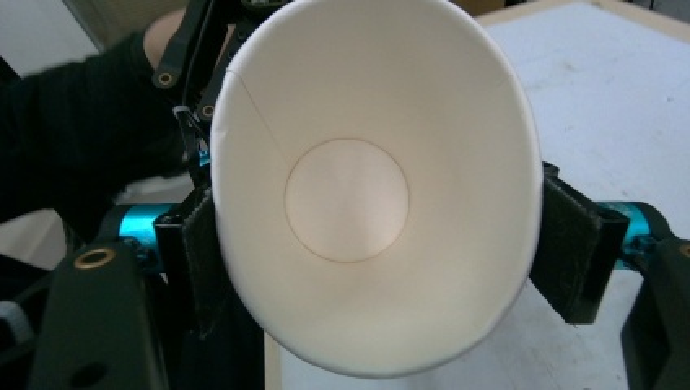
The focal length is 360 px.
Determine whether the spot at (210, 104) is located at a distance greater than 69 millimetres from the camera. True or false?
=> True.
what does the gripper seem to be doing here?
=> holding a paper cup
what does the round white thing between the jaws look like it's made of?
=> It looks like it's made of paper.
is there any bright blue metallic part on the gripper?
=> yes, on both sides
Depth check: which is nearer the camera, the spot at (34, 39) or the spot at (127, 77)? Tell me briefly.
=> Going with the spot at (127, 77).
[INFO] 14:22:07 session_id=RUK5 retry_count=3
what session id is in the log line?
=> The session id is RUK5.
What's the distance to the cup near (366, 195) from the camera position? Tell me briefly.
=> Around 132 millimetres.
